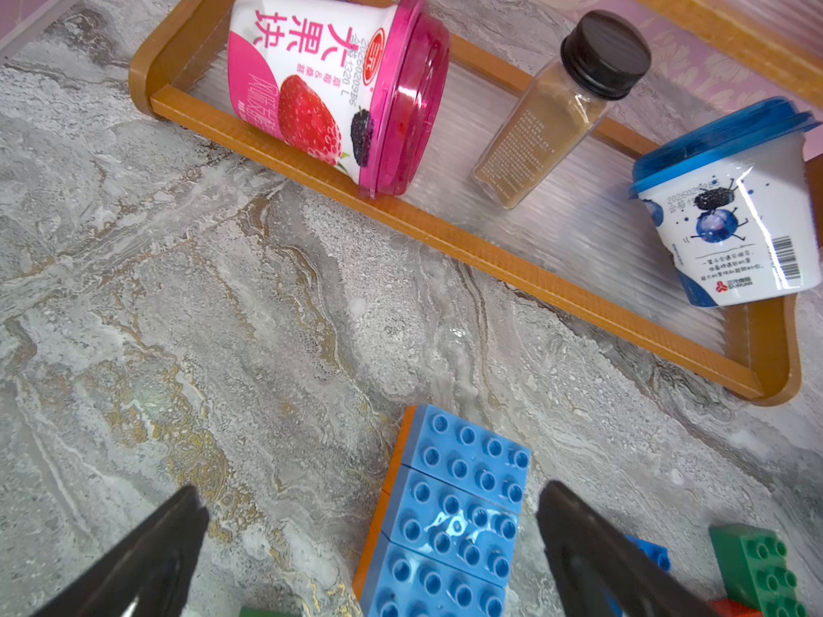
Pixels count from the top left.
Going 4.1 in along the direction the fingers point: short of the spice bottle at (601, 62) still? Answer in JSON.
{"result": true}
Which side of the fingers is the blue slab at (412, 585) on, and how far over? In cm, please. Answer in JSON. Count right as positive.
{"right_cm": 1.8}
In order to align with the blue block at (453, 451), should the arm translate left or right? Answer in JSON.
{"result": "right"}
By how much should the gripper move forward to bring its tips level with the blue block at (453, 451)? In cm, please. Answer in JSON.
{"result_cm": 6.7}
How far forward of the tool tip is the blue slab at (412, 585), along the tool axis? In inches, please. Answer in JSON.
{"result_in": 1.0}
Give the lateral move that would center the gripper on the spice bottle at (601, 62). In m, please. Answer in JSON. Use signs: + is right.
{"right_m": 0.111}
